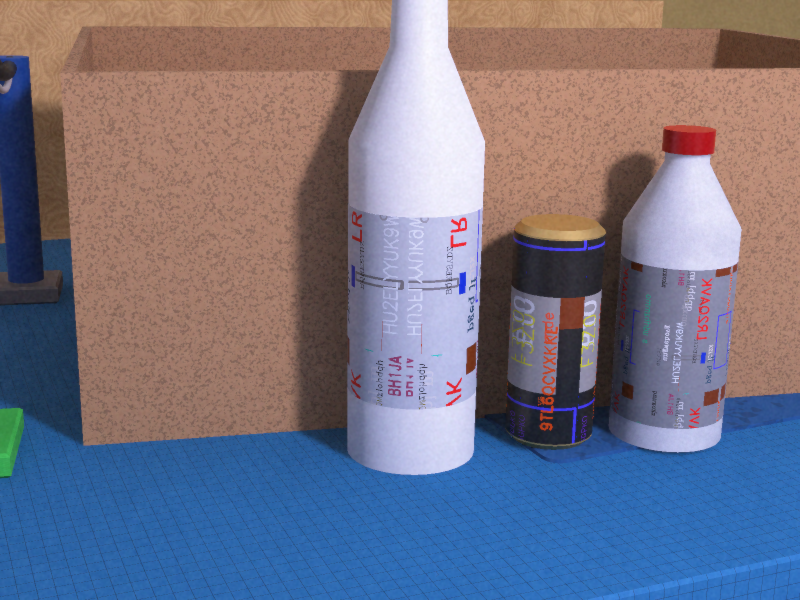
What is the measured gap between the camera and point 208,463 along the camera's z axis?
0.694m

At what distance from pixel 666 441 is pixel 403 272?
196 millimetres

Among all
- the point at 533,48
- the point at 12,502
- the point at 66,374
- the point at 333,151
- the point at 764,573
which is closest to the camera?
the point at 764,573

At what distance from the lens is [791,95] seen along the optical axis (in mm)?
753

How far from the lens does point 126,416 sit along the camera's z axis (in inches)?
28.22

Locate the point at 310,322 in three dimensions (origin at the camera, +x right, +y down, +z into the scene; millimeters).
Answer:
(-54, 14, 726)

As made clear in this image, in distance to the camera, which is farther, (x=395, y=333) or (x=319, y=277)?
(x=319, y=277)

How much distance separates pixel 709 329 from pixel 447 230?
0.171 metres

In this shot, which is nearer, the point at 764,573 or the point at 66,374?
the point at 764,573

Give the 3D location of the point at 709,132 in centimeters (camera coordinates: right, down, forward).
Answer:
(17.7, -9.6, 68.4)

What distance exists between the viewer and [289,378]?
0.733 metres

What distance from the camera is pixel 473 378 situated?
0.693m

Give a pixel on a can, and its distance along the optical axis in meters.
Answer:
(554, 330), 0.691 meters

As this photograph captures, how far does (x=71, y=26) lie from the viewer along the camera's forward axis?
121.3cm

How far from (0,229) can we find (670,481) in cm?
81.5

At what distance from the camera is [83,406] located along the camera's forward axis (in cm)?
70.9

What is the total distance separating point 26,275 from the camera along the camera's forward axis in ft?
3.277

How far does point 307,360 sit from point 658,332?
21.1 centimetres
